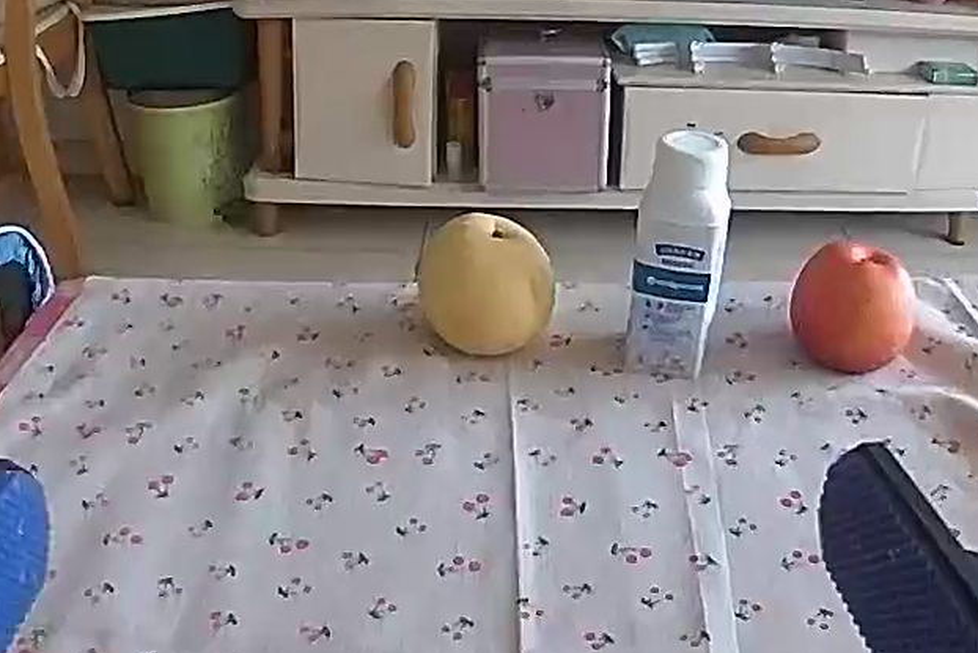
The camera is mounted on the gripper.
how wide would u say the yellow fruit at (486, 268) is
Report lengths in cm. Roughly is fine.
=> 8 centimetres
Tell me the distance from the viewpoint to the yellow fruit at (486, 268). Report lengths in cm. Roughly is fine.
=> 54 centimetres
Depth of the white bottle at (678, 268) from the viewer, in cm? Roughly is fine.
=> 51 centimetres
